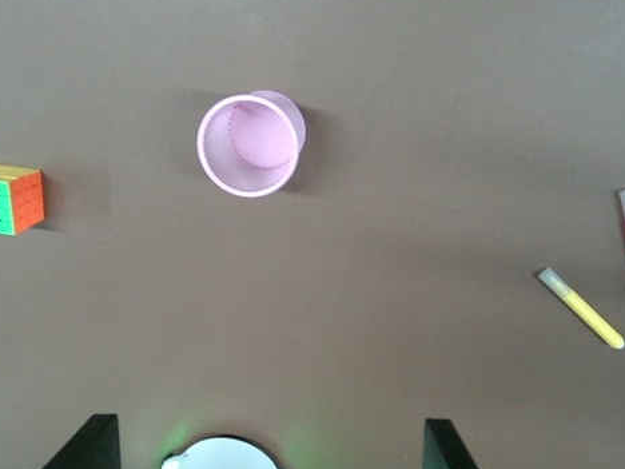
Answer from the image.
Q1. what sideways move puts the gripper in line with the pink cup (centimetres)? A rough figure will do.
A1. left 5cm

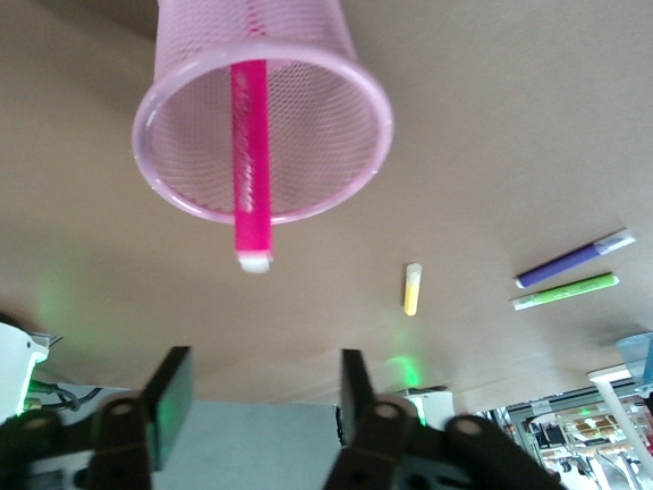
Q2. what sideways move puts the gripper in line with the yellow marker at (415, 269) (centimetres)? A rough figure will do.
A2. right 14cm

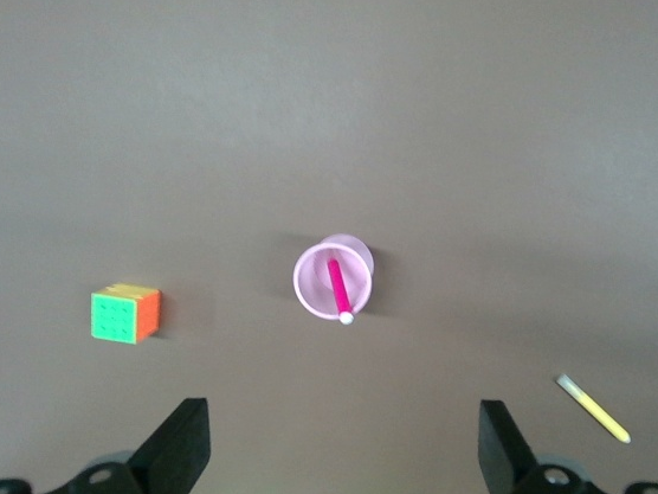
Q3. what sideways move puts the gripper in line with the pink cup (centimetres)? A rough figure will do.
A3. left 7cm

